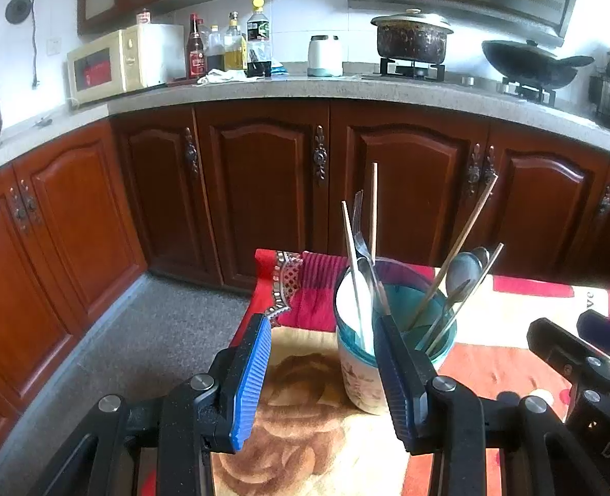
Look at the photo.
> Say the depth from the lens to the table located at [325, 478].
0.254m
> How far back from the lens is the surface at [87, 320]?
0.956m
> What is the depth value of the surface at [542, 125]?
0.561m
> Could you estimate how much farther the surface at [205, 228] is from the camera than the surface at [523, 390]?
0.745m
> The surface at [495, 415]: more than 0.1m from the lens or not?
no
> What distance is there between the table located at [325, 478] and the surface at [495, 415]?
0.265m
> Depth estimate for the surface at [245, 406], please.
0.081m
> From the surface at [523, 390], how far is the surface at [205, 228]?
1.005m
